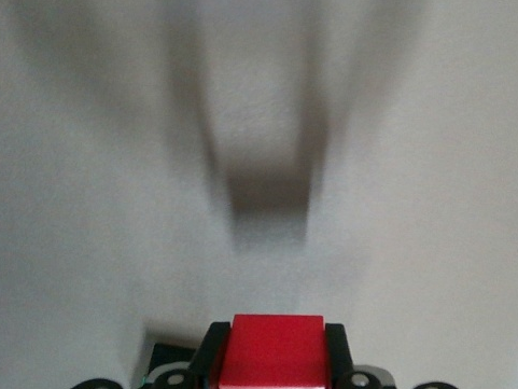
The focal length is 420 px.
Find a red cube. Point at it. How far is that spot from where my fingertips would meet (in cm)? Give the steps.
Where the fingertips would meet: pixel (277, 365), depth ≈ 16.4 cm
Red cube: pixel (275, 370), depth ≈ 12.7 cm
Forward = object depth − fingertip depth = 12.7 − 16.4 = -3.7 cm
Right of the fingertips ≈ 0.2 cm
Down from the fingertips ≈ -1.3 cm
Straight-line distance = √(forward² + right² + down²) = √((-3.7)² + 0.2² + (-1.3)²) = 3.9 cm
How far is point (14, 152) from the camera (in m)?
0.17
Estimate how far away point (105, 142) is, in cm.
16.8
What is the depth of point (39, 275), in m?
0.21
